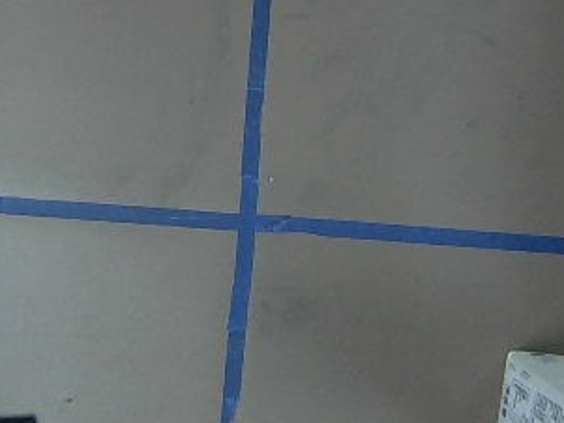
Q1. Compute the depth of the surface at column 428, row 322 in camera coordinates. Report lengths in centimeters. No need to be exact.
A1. 52 centimeters or so.

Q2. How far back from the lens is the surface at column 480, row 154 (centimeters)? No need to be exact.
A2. Close to 50 centimeters.

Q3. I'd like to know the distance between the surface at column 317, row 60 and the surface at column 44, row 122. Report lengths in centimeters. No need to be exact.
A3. I get 16 centimeters.

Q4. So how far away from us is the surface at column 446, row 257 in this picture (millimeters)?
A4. Around 510 millimeters.

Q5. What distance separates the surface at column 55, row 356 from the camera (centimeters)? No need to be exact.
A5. The camera is 50 centimeters from the surface at column 55, row 356.

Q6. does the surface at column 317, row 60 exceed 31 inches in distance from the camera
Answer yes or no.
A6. no

